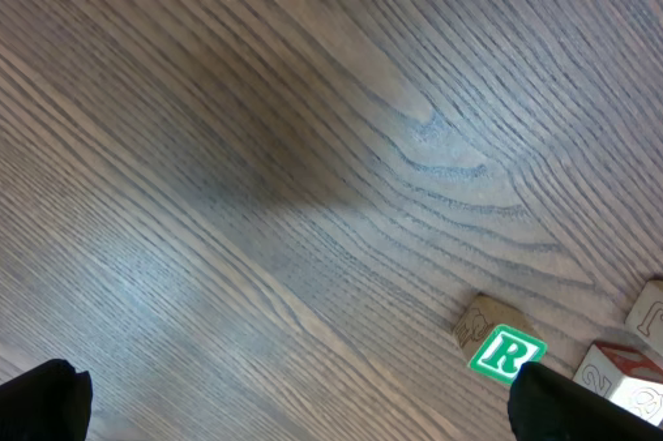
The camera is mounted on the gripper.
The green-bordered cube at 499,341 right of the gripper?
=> yes
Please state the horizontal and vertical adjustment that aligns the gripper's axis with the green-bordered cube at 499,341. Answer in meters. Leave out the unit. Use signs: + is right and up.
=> [0.109, -0.070]
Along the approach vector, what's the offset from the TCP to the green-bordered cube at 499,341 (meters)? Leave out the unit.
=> 0.098
